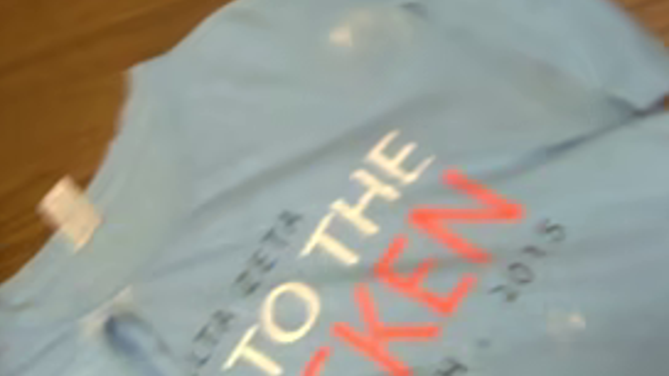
Is the spot at pixel (458, 318) more distant from the camera than 30 centimeters? Return a boolean. Answer: True
Is the spot at pixel (200, 281) more distant from the camera than 100 centimeters? Return a boolean. Answer: False
Is the spot at pixel (131, 138) more distant from the camera than 24 centimeters? Return a boolean. Answer: True
Is the spot at pixel (404, 224) more distant from the camera than 92 centimeters? Return a boolean. Answer: False
Is the spot at pixel (234, 190) more distant from the camera than 89 centimeters? Return a boolean. Answer: False
Is the spot at pixel (485, 303) more distant from the camera than 96 centimeters? Return a boolean. Answer: False
